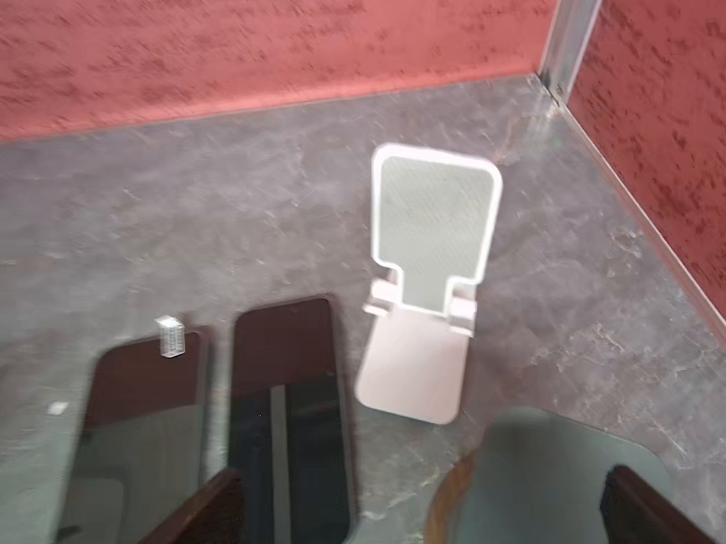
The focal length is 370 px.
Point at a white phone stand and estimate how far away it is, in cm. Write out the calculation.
Position in the image: (436, 192)
Opposite edges: (393, 412), (441, 151)
Apparent size = sqrt((441 - 393)**2 + (412 - 151)**2) = 265 px
Actual size ~ 14.9 cm
Depth = focal length * actual size / apparent size = 370 * 14.9 / 265 = 20.8 cm
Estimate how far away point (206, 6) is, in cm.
35.1
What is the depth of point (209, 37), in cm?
37.1
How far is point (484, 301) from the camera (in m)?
0.283
